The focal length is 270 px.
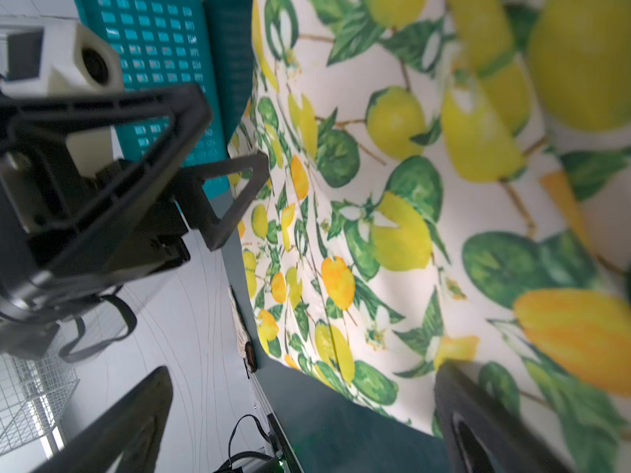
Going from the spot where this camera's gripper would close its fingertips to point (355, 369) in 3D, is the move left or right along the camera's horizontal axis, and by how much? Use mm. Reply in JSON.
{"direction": "right", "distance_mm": 26}

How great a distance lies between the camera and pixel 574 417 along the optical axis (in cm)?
6.5

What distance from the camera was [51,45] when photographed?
12.6 cm

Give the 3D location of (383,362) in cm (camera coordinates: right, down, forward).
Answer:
(2.9, 5.0, 11.7)

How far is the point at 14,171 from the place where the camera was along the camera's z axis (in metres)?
0.084

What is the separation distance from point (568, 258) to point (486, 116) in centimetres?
3.5

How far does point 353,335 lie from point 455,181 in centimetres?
8.1

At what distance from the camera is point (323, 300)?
5.85 inches

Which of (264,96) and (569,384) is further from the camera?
(264,96)

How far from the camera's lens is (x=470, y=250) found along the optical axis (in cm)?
7.3

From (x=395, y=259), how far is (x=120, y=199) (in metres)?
0.107

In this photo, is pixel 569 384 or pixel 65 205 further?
pixel 65 205

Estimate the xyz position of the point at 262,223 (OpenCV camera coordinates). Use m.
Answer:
(-0.043, -0.010, 0.210)

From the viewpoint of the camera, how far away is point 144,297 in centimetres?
58.4

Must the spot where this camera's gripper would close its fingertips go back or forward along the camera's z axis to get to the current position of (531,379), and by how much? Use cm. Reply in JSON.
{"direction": "back", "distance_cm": 2.6}

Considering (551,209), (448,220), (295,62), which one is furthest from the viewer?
(295,62)

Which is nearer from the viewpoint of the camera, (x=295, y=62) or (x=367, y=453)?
(x=295, y=62)

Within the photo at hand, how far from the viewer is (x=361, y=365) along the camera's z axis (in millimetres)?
129

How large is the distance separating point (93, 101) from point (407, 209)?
0.121 m

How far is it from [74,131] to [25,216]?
0.034 metres

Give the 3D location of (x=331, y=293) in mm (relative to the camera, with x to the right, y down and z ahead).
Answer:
(8, 28, 139)

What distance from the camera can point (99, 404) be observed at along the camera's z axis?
1.839 feet

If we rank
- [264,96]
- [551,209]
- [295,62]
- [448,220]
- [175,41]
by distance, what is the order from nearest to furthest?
[551,209] → [448,220] → [295,62] → [264,96] → [175,41]

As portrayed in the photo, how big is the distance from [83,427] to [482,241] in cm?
81.6

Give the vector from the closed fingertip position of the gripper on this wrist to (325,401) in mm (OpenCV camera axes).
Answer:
(15, 81, 131)

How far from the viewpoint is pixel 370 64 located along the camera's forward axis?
3.52 inches

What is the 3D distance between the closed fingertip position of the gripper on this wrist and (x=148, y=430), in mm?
48
